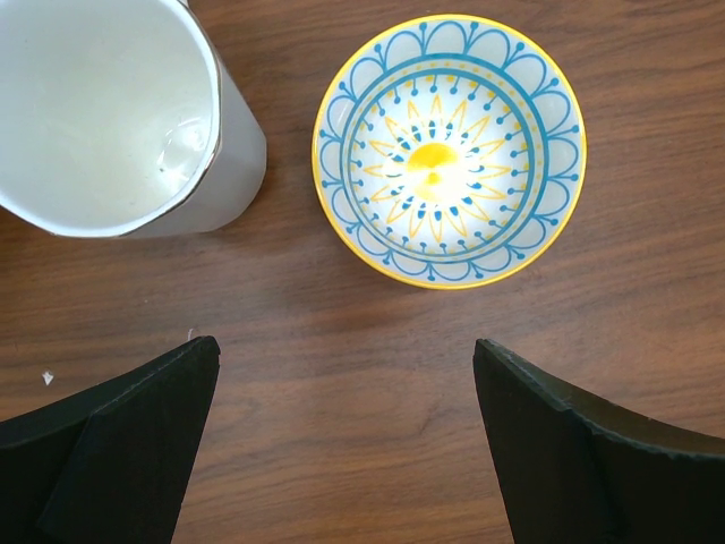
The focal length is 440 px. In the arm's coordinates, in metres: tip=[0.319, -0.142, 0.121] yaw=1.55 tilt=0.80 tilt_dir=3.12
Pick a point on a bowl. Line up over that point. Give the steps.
Bowl: pixel (449, 141)
Going straight down, the gripper lands at: (352, 309)
Gap right in the picture ≈ 0.052 m
Gap up in the picture ≈ 0.093 m
Picture right, in the arm's axes = (cos(yaw), sin(yaw)) = (cos(1.55), sin(1.55)) = (0.021, 1.000)
Picture up, in the arm's axes = (-sin(yaw), cos(yaw)) = (-1.000, 0.021)
Move = gap right × picture right + gap up × picture up = 0.052 × (0.021, 1.000) + 0.093 × (-1.000, 0.021) = (-0.092, 0.054) m
Goal = tip + move = (0.319, -0.142) + (-0.092, 0.054) = (0.227, -0.088) m
Length of the move = √((-0.092)² + 0.054²) = 0.107 m
Lined up already (within 0.02 m)? 0.107 ≥ 0.02, so no
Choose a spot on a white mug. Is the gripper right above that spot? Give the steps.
White mug: pixel (131, 136)
Going straight down, the gripper lands at: (352, 309)
Gap right in the picture ≈ -0.108 m
Gap up in the picture ≈ 0.090 m
Picture right, in the arm's axes = (cos(yaw), sin(yaw)) = (cos(1.55), sin(1.55)) = (0.021, 1.000)
Picture up, in the arm's axes = (-sin(yaw), cos(yaw)) = (-1.000, 0.021)
Move = gap right × picture right + gap up × picture up = -0.108 × (0.021, 1.000) + 0.090 × (-1.000, 0.021) = (-0.092, -0.106) m
Goal = tip + move = (0.319, -0.142) + (-0.092, -0.106) = (0.227, -0.248) m
Length of the move = √((-0.092)² + (-0.106)²) = 0.140 m
Lined up (within 0.02 m)? 0.140 ≥ 0.02, so no
